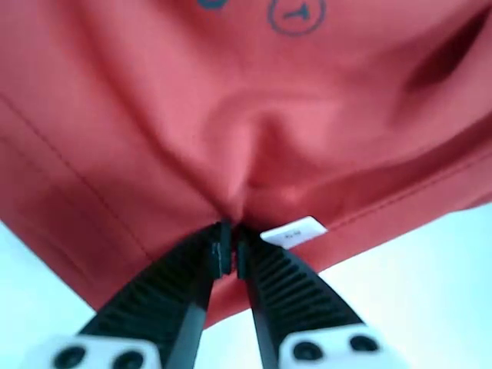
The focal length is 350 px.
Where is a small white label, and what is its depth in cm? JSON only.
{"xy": [287, 236], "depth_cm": 12.2}
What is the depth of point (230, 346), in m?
0.15
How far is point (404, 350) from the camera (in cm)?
15.9
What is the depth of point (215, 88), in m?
0.11
